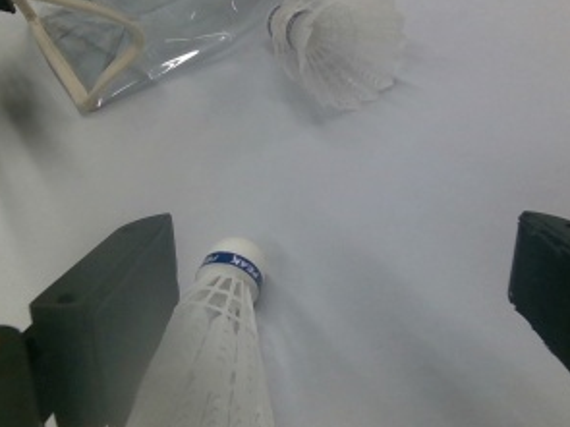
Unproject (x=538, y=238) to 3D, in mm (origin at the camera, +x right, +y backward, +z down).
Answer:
(51, -81, 5)

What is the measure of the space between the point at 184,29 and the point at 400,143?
0.219m

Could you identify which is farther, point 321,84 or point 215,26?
point 215,26

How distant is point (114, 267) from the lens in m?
0.076

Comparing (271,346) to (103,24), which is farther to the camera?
(103,24)

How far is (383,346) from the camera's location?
153mm

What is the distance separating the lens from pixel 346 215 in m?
0.192

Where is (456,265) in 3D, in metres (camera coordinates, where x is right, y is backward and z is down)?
(0.069, -0.164, 0.021)

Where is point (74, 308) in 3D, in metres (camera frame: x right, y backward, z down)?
(-0.031, -0.064, 0.014)

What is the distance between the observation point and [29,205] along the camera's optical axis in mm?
254

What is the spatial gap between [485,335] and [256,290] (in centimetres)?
8.6

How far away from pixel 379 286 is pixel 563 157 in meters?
0.104

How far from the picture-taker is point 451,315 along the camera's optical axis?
6.03 inches

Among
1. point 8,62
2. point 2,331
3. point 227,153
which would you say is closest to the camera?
point 2,331

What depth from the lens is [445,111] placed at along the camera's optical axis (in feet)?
0.713

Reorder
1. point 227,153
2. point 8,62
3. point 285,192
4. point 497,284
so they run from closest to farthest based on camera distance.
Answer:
point 497,284
point 285,192
point 227,153
point 8,62

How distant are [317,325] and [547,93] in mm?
167

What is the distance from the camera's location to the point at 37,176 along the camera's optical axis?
10.59 inches

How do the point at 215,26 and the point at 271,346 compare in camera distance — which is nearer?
the point at 271,346

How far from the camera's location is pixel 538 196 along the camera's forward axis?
0.173 metres

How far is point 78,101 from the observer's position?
0.967 feet

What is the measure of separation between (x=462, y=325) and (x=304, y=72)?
0.539ft
